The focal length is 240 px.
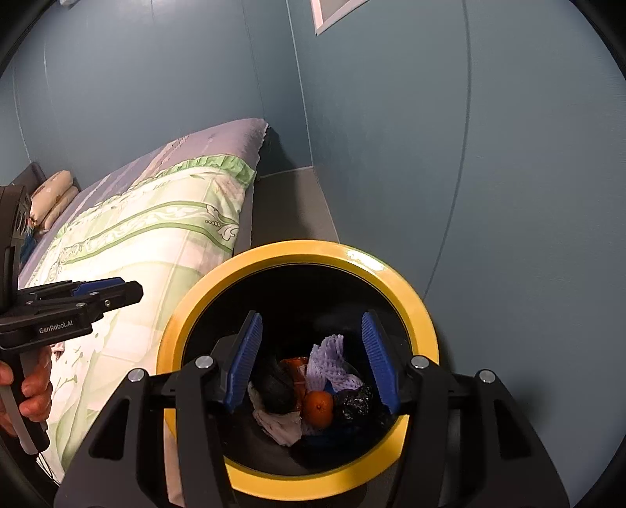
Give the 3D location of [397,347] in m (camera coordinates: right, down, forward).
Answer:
(0.034, 0.038, 0.088)

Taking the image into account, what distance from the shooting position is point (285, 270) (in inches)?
11.53

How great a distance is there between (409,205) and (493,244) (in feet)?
0.555

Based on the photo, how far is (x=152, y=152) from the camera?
4.215 feet

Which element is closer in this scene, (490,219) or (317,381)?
(490,219)

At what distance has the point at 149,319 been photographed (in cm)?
26.4

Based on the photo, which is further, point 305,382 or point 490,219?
point 305,382

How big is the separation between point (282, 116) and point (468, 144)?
1514 millimetres

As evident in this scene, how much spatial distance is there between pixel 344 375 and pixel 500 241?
278 millimetres

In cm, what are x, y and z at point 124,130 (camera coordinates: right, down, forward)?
(-138.2, -90.5, 116.7)

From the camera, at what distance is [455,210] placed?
0.208 meters

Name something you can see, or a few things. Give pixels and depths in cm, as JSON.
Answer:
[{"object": "orange-red wrapper", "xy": [297, 369], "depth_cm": 35.6}, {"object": "bin", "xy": [297, 250], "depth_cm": 28.4}, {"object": "narrow grey floor strip", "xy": [289, 203], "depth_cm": 137.1}, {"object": "bed", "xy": [148, 242], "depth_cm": 37.4}, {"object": "blue wall", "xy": [488, 156], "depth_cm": 13.8}]

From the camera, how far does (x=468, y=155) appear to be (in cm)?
16.2

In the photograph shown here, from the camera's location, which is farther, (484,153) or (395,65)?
(395,65)

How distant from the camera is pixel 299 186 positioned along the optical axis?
1.495 m

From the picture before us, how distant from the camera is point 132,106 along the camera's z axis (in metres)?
1.071

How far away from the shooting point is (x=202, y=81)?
111.2 centimetres

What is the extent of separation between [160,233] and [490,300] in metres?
0.506
